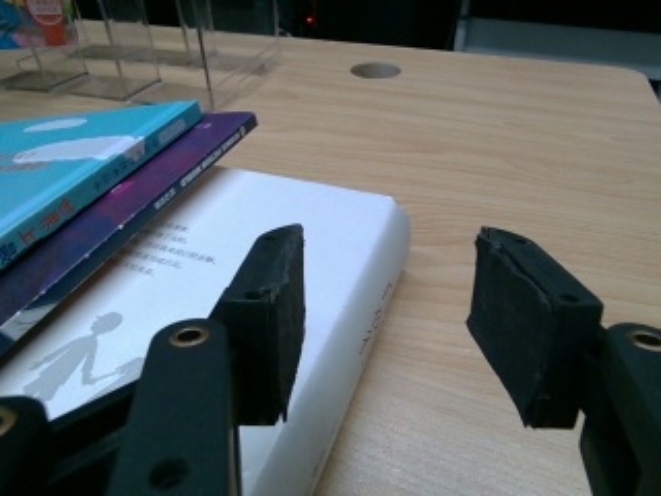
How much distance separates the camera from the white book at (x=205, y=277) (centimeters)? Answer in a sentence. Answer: The camera is separated from the white book at (x=205, y=277) by 15.9 centimeters.
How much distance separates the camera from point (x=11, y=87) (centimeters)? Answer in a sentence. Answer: The camera is separated from point (x=11, y=87) by 41.6 centimeters.
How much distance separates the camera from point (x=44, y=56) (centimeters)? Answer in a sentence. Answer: The camera is separated from point (x=44, y=56) by 39.6 centimeters.
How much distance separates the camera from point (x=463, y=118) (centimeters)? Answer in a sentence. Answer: The camera is separated from point (x=463, y=118) by 34.7 centimeters.
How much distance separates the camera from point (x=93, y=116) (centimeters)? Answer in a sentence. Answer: The camera is separated from point (x=93, y=116) by 24.6 centimeters.
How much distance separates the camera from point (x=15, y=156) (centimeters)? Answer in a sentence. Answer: The camera is separated from point (x=15, y=156) by 21.6 centimeters.
